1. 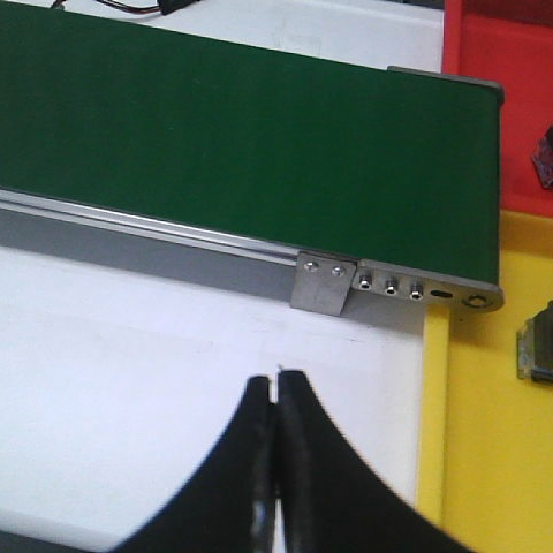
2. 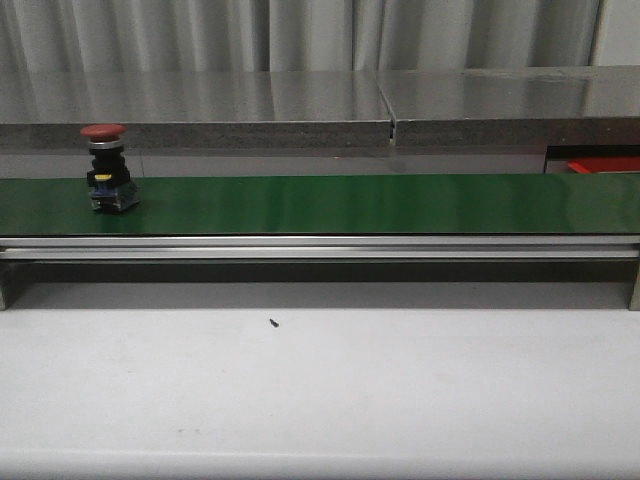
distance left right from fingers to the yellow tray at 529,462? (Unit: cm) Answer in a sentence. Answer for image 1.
I'd say 14.4 cm to the right.
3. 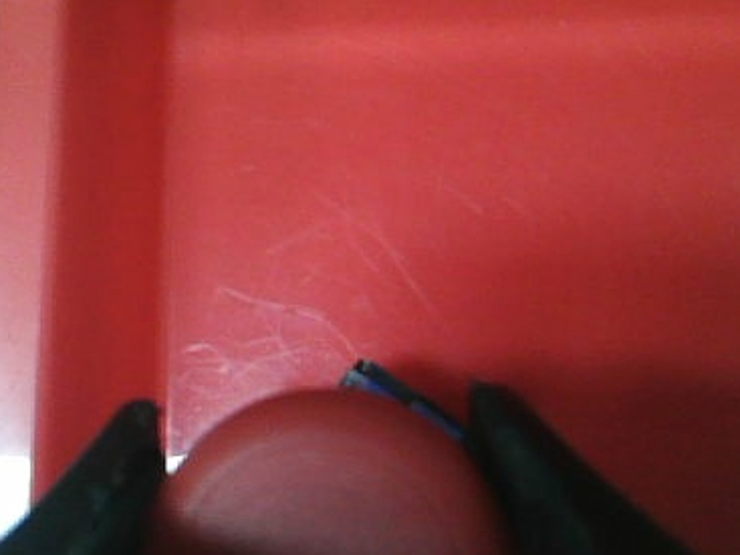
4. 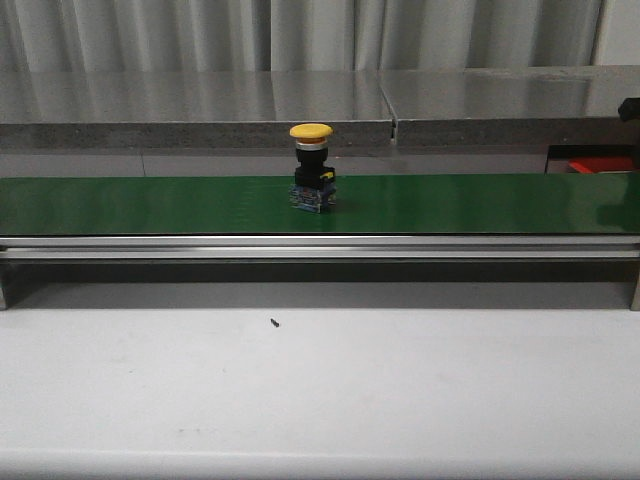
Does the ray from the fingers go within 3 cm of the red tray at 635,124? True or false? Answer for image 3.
false
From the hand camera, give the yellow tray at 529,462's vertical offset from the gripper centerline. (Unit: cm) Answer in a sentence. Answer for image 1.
Shift 15.2 cm down to line up.
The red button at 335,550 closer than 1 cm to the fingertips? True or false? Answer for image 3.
false
